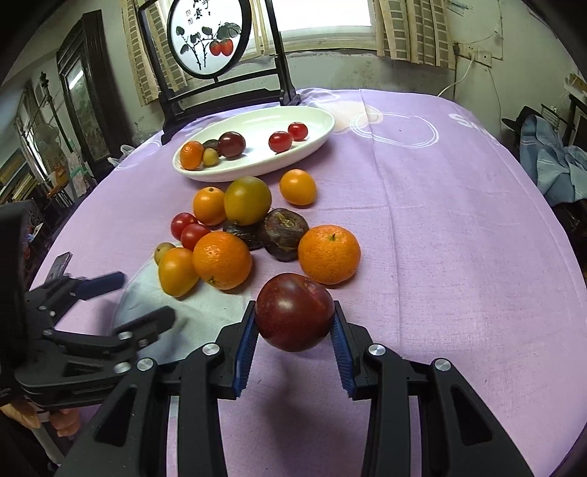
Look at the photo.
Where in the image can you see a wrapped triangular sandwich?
not in view
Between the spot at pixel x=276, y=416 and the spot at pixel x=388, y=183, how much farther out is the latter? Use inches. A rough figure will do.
5 inches
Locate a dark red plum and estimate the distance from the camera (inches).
x=294, y=312, 4 inches
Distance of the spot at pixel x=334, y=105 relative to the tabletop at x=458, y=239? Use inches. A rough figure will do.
15 inches
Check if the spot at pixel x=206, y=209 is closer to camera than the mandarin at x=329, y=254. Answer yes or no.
no
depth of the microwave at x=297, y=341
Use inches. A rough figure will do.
no microwave in this image
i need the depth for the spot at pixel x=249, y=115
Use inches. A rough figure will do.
15 inches
